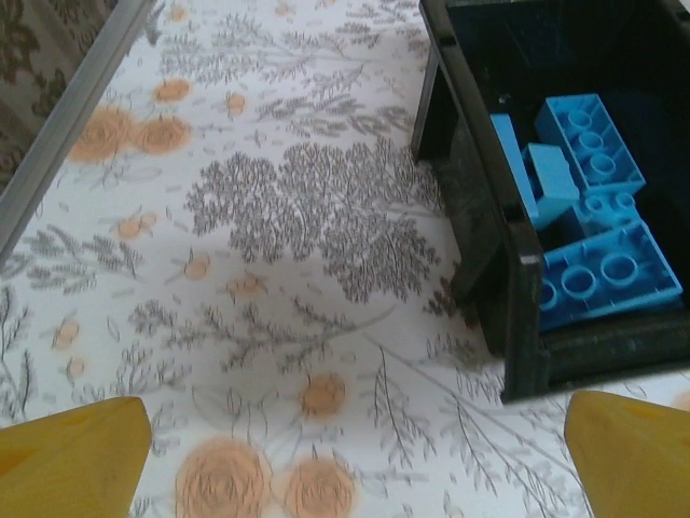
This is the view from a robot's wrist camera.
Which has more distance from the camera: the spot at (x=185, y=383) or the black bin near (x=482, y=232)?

The spot at (x=185, y=383).

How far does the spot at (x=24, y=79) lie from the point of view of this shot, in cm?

Approx. 31.1 cm.

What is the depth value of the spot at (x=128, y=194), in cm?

Approx. 24.1 cm.

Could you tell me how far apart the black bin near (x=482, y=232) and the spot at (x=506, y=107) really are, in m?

Approx. 0.130 m.

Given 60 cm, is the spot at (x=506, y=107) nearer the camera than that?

Yes.

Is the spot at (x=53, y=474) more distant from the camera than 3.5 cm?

Yes.

